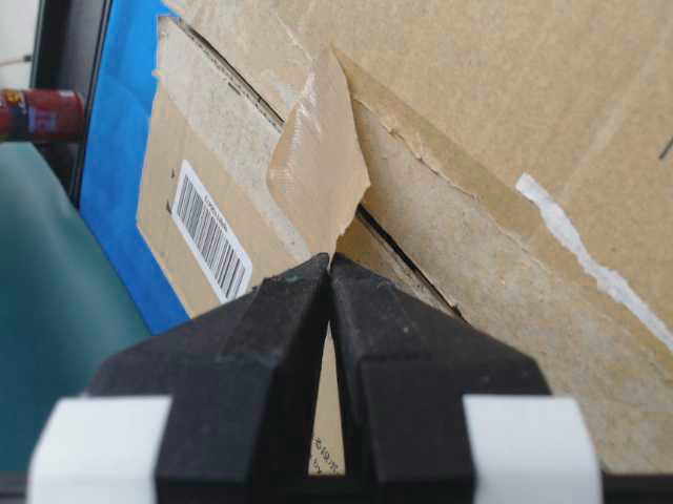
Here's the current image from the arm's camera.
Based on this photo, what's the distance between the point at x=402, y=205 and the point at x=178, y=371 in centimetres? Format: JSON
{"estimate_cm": 9.8}
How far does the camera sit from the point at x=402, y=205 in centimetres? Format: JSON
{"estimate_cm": 16.0}
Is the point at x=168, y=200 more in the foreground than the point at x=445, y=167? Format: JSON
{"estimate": false}
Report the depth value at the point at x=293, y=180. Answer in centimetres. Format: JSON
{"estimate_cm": 19.1}
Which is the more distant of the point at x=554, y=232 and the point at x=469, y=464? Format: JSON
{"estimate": "point at x=554, y=232"}
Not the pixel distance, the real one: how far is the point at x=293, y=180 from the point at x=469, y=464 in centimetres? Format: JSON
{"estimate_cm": 13.7}
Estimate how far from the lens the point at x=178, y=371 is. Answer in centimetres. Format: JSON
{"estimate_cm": 7.2}
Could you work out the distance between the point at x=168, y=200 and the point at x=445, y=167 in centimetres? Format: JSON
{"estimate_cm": 14.4}
